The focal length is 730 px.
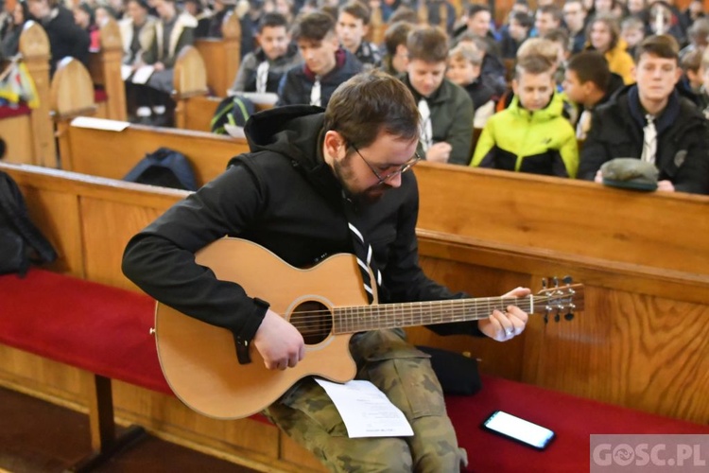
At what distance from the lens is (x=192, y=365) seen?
5.80ft

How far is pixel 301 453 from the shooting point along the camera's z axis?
89.7 inches

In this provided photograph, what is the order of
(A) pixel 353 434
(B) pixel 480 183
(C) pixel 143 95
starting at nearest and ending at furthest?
(A) pixel 353 434, (B) pixel 480 183, (C) pixel 143 95

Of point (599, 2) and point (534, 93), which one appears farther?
point (599, 2)

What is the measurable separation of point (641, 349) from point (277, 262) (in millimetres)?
1020

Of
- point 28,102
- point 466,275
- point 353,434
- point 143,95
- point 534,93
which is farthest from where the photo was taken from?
point 143,95

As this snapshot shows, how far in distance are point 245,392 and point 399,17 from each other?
496cm

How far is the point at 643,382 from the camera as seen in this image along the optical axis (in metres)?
2.00

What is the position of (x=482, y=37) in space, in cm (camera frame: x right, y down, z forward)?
(108, -168, 615)

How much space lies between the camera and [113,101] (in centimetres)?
632

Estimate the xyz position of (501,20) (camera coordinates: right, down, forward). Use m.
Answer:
(2.26, -3.33, 11.19)

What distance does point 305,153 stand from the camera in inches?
71.2

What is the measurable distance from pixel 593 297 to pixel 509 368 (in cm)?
36

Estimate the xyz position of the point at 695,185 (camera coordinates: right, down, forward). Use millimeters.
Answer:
(1442, -214, 3072)

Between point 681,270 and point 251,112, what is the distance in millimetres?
2431

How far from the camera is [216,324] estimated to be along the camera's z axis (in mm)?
1675

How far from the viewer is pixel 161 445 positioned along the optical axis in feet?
8.21

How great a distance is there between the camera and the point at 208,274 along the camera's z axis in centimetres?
168

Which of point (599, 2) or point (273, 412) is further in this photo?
point (599, 2)

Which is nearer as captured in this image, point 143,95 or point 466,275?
point 466,275

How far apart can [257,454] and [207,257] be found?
92 cm

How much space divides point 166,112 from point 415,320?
585 centimetres

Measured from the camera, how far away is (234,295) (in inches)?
65.7
